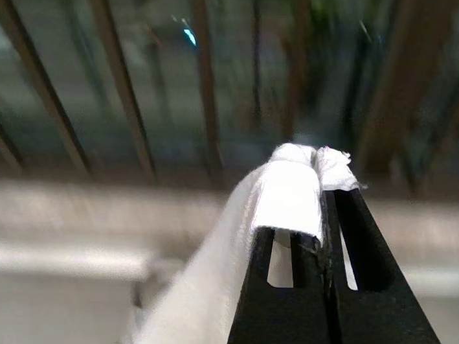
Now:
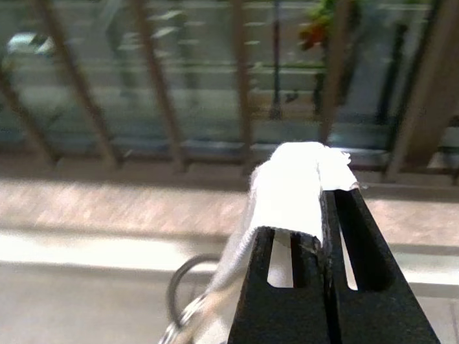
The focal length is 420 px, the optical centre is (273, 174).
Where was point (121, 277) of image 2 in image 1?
[87, 277]
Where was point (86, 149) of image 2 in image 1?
[51, 148]
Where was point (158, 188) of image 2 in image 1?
[125, 187]
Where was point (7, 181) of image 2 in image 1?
out of view
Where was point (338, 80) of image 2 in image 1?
[300, 84]
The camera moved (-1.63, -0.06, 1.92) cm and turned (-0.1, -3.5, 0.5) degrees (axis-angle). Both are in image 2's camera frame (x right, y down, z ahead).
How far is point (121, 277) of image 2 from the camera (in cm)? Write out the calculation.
Same point in image 1: (87, 277)
Lens distortion: small
With the camera's turn undone = (87, 277) rotated by (0.1, 3.5, -0.5) degrees = (118, 275)
Shift in x = 118 − 121 = -3 px, too small to triangulate
Depth ≈ 98.9 cm
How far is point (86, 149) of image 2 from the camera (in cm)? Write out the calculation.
Same point in image 1: (51, 148)
Lens distortion: small
With the camera's turn undone = (51, 148) rotated by (0.1, 3.5, -0.5) degrees = (83, 150)
Shift in x = 83 − 86 = -3 px, too small to triangulate
Depth ≈ 81.8 cm
